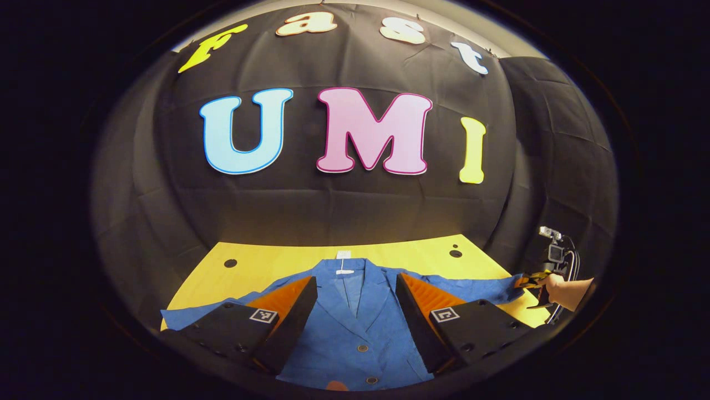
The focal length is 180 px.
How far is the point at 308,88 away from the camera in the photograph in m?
0.420

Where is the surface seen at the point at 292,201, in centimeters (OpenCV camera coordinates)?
(-20.5, -0.9, 56.2)

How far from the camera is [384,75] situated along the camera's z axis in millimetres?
429

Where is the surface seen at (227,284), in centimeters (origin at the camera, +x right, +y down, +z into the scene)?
(-38.3, 27.7, 38.4)

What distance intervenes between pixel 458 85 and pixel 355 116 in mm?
474

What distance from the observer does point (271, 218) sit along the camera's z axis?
22.62 inches

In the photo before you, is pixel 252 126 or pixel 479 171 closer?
pixel 252 126

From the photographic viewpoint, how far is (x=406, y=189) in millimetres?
604

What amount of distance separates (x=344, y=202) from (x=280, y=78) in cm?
52.8

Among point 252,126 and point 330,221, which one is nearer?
point 252,126

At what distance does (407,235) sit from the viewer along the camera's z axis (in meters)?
0.701

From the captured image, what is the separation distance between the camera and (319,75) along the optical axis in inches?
15.99

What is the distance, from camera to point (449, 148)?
1.818 ft

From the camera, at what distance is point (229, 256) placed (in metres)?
0.512

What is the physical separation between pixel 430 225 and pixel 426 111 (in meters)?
0.509

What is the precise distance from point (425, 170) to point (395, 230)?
28.5 cm
